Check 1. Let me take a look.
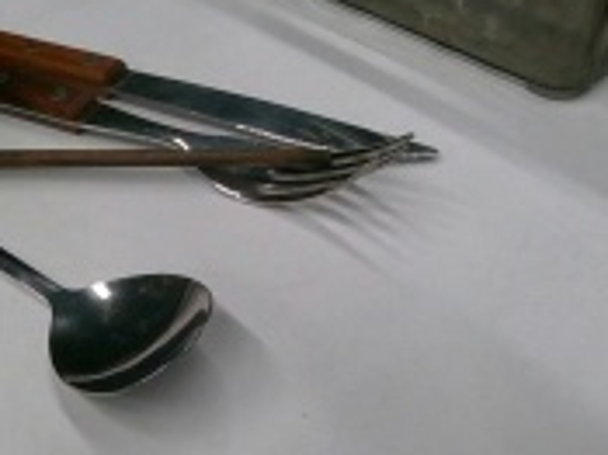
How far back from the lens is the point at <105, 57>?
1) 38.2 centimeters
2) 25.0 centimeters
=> 2
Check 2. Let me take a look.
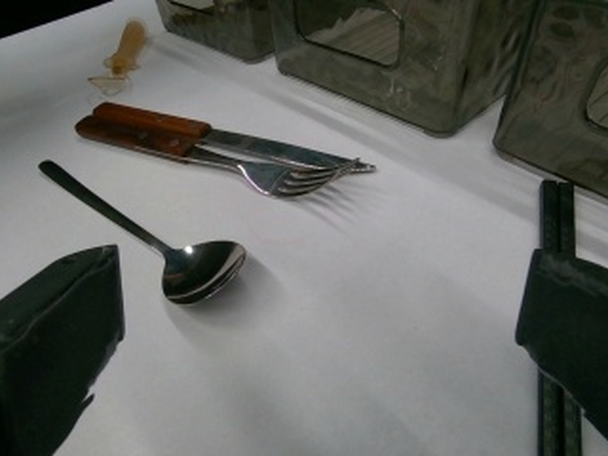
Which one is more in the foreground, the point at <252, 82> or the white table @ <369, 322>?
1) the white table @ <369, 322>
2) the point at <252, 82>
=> 1
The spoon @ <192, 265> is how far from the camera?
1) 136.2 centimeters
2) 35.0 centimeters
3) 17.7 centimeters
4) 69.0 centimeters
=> 3
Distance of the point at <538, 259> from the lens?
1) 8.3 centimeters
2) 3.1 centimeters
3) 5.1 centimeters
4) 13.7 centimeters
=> 1
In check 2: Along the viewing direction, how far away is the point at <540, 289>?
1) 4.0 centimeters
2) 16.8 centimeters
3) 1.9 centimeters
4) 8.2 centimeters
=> 4
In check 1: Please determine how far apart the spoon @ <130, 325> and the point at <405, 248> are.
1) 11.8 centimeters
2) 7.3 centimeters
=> 2
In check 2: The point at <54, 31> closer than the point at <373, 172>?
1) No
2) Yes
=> 1
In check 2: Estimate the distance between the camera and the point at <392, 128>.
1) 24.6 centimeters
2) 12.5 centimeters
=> 1
